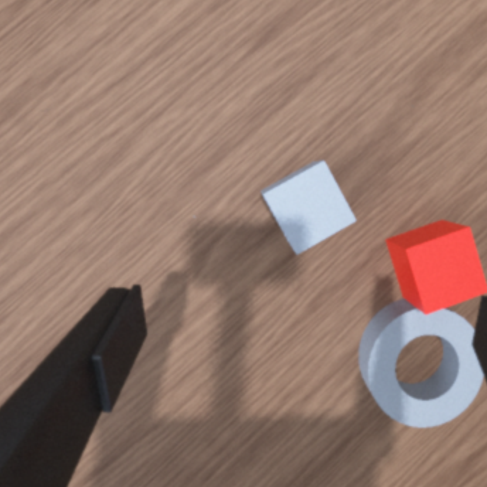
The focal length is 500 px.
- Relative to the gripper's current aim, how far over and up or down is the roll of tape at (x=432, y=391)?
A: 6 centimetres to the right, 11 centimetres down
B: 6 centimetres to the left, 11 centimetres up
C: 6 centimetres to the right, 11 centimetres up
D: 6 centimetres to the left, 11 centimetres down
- A
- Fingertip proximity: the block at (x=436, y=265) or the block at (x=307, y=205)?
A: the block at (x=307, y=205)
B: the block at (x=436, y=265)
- A
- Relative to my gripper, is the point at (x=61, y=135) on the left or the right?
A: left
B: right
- A
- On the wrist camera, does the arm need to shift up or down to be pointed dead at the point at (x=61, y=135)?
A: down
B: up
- B
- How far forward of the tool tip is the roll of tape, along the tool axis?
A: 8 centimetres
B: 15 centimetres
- A
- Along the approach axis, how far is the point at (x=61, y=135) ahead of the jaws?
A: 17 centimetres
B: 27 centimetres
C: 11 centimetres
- C
